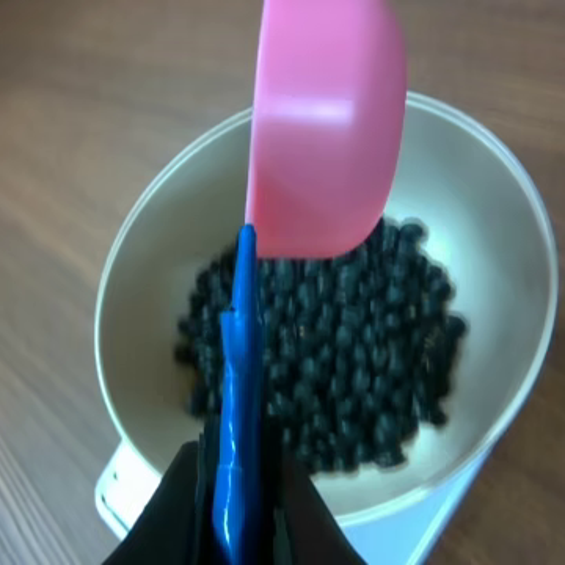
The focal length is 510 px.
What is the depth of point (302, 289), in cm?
22.2
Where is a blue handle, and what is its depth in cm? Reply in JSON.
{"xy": [236, 488], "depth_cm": 7.1}
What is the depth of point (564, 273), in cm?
24.0
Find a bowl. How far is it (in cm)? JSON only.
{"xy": [462, 189], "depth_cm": 19.4}
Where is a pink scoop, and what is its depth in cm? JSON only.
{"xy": [330, 72], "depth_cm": 10.6}
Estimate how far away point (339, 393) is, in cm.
20.4
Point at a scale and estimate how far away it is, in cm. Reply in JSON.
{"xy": [393, 540], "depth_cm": 20.5}
